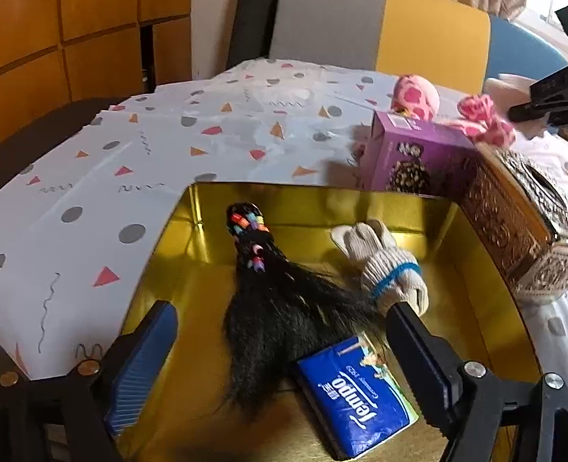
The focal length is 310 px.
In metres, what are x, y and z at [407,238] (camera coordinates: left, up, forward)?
(-0.132, -0.009, 0.311)

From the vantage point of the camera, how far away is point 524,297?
23.6 centimetres

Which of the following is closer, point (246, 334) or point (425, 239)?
point (246, 334)

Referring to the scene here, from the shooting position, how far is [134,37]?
887 millimetres

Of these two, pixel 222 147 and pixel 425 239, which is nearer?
pixel 425 239

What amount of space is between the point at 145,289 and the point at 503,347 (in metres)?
0.280

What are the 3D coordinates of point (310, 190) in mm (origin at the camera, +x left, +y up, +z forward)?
(-25, 38, 287)

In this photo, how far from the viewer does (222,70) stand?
1348 millimetres

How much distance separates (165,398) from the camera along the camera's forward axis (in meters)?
0.182

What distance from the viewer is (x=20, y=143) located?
466 millimetres

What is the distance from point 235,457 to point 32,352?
19.2 cm

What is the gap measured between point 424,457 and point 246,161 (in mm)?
388

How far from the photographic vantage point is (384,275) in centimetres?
22.4

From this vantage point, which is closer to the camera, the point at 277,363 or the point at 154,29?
the point at 277,363

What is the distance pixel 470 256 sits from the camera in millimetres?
257

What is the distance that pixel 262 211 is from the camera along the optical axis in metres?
0.301

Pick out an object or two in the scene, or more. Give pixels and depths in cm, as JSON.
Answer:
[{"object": "gold tray", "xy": [314, 193], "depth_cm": 28.9}, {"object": "ornate silver tissue box", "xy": [519, 220], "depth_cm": 22.7}, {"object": "knit glove", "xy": [389, 266], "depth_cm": 22.4}, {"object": "purple box", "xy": [409, 155], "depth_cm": 29.3}, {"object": "blue Tempo tissue pack", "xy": [354, 396], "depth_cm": 16.4}]

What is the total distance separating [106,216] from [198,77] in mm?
1346
